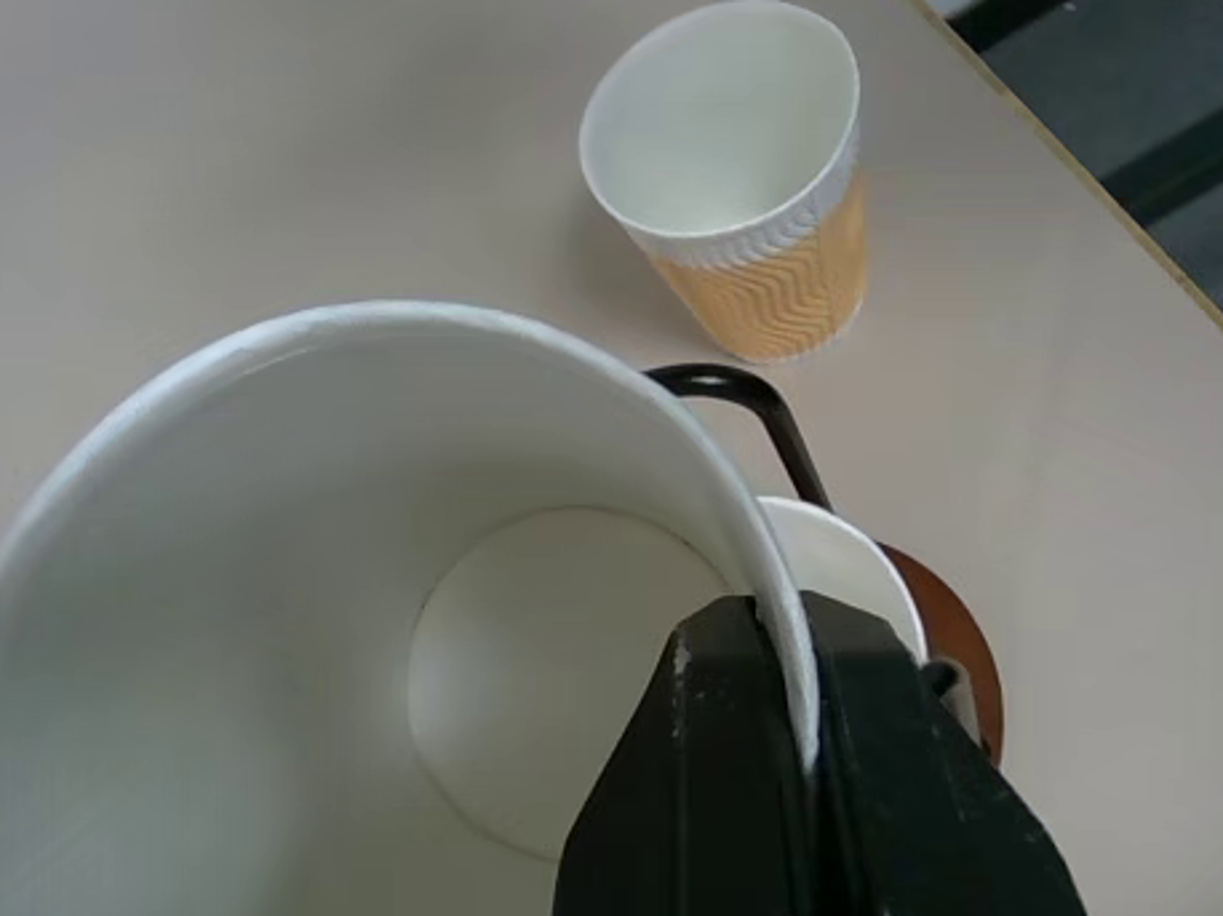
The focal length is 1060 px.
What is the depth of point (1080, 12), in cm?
106.8
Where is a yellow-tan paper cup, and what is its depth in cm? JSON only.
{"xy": [716, 142], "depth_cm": 29.5}
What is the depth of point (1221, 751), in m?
0.27
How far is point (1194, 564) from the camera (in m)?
0.28
